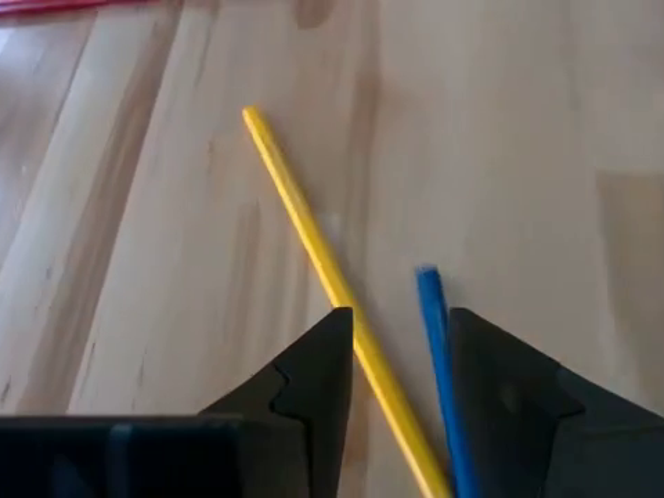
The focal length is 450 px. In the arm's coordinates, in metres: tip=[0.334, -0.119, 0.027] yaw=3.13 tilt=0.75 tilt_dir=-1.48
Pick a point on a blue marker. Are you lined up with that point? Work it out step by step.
Blue marker: pixel (437, 356)
Spot straight below the gripper: (409, 361)
Offset right in the image ≈ 0.009 m
Offset up in the image ≈ 0.001 m
Image right, in the arm's axes = (cos(yaw), sin(yaw)) = (cos(3.13), sin(3.13)) = (-1.000, 0.012)
Image up, in the arm's axes = (-sin(yaw), cos(yaw)) = (-0.012, -1.000)
Move = offset right * image right + offset up * image up = 0.009 * (-1.000, 0.012) + 0.001 * (-0.012, -1.000) = (-0.009, -0.001) m
New position = tip + move = (0.334, -0.119) + (-0.009, -0.001) = (0.325, -0.120) m
Length of the move = sqrt((-0.009)^2 + (-0.001)^2) = 0.009 m
Lined up (within 0.02 m)? 0.009 < 0.02, so yes
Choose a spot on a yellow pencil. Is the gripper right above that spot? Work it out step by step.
Yellow pencil: pixel (335, 282)
Spot straight below the gripper: (409, 361)
Offset right in the image ≈ -0.025 m
Offset up in the image ≈ 0.027 m
Image right, in the arm's axes = (cos(yaw), sin(yaw)) = (cos(3.13), sin(3.13)) = (-1.000, 0.012)
Image up, in the arm's axes = (-sin(yaw), cos(yaw)) = (-0.012, -1.000)
Move = offset right * image right + offset up * image up = -0.025 * (-1.000, 0.012) + 0.027 * (-0.012, -1.000) = (0.025, -0.027) m
New position = tip + move = (0.334, -0.119) + (0.025, -0.027) = (0.359, -0.146) m
Length of the move = sqrt(0.025^2 + (-0.027)^2) = 0.037 m
Lined up (within 0.02 m)? 0.037 >= 0.02, so no
